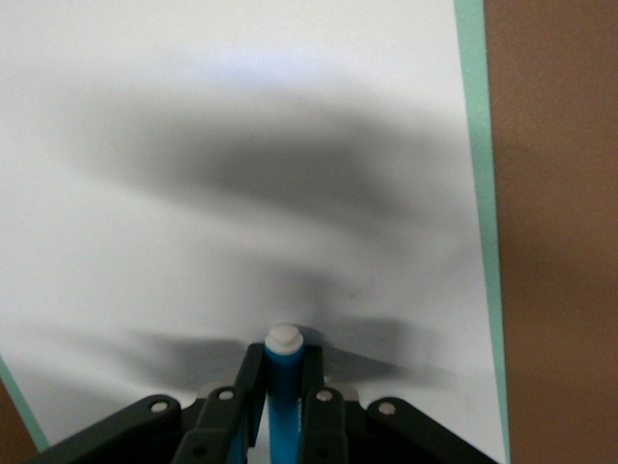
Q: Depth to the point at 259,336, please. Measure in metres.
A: It's about 0.157 metres away.
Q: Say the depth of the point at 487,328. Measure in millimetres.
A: 154 millimetres.
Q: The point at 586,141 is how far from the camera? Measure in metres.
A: The camera is 0.133 metres from the point at 586,141.
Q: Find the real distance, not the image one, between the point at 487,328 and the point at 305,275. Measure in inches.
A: That's roughly 3.1 inches.
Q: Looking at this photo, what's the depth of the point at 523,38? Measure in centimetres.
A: Looks like 12.3 centimetres.
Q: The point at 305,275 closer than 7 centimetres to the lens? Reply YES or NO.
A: NO.
